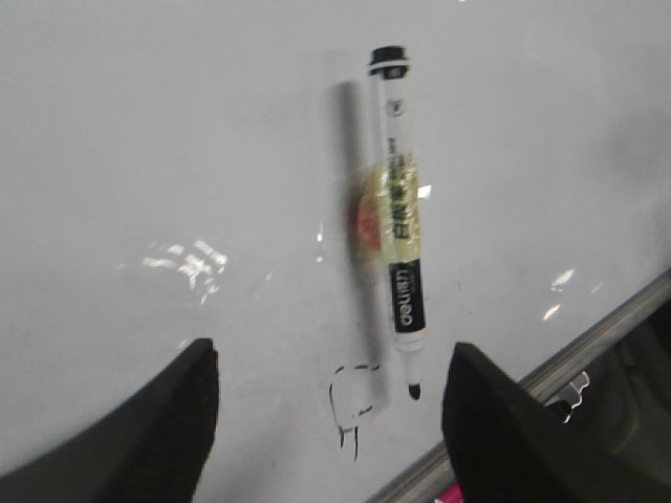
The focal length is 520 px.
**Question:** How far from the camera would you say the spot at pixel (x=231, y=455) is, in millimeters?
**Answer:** Approximately 200 millimeters.

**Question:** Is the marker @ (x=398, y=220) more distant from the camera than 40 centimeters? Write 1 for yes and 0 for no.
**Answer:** 0

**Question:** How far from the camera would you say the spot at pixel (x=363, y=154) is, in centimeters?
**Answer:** Looks like 22.5 centimeters.

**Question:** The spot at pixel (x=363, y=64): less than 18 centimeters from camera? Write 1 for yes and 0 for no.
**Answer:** 0

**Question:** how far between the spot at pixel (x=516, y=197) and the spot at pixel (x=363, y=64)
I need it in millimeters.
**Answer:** About 122 millimeters.

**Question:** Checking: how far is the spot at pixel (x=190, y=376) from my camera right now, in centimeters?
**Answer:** Looks like 9.3 centimeters.

